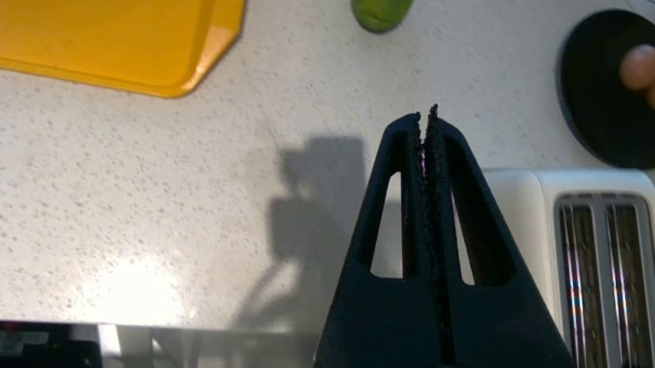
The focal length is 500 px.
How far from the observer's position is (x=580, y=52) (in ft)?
1.715

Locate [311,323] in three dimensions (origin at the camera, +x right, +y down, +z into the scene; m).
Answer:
(-0.014, 0.121, 0.441)

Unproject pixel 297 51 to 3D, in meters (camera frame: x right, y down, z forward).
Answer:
(-0.028, -0.128, 0.475)

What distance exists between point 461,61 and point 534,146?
4.67 inches

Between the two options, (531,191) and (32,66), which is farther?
(32,66)

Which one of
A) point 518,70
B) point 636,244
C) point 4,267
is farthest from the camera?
point 518,70

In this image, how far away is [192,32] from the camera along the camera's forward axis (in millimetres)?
460

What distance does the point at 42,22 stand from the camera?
436 mm

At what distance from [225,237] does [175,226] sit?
0.140 feet

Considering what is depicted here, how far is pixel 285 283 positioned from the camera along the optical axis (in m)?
0.443

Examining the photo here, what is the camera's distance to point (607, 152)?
512mm

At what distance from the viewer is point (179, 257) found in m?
0.433

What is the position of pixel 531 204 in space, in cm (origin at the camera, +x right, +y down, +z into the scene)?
(13.9, 1.4, 32.8)

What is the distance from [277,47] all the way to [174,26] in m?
0.094

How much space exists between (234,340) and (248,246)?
7.8 cm

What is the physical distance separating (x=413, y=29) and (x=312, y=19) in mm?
105

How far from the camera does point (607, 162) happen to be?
1.684 ft

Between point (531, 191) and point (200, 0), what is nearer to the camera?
point (531, 191)

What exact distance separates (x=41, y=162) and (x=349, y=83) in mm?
272

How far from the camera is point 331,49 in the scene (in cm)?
48.1

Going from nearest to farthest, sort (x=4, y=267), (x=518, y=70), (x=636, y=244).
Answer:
(x=636, y=244) → (x=4, y=267) → (x=518, y=70)

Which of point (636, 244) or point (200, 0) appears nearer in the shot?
point (636, 244)

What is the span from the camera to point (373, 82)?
1.584 ft
